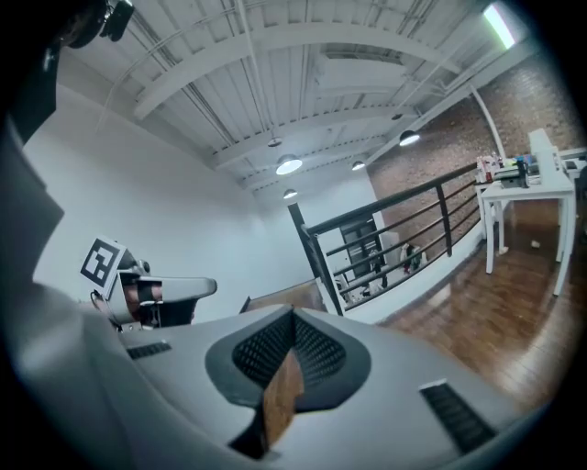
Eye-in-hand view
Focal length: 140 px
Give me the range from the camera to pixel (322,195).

roughly 645.1 cm

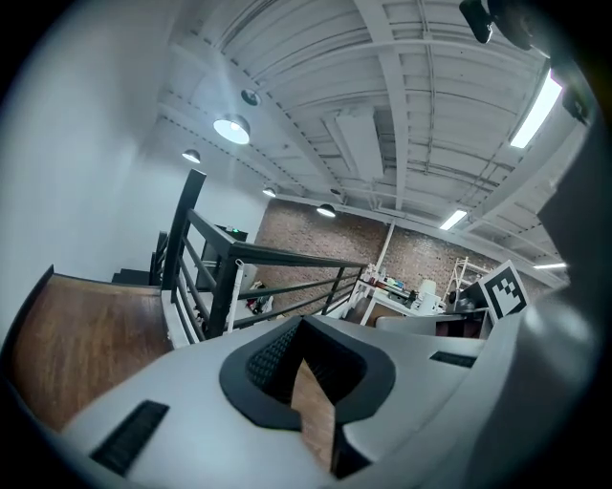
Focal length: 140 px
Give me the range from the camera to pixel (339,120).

roughly 158.4 cm

